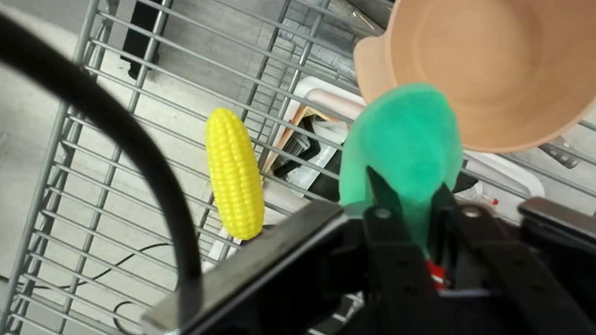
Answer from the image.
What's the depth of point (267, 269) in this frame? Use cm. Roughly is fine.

Close to 10 centimeters.

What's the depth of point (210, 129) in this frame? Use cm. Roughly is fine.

Close to 30 centimeters.

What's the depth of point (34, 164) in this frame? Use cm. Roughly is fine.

Close to 117 centimeters.

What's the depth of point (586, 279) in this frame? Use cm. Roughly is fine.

Close to 10 centimeters.

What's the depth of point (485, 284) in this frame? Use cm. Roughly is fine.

Close to 10 centimeters.

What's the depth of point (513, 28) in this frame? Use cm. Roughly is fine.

Close to 26 centimeters.

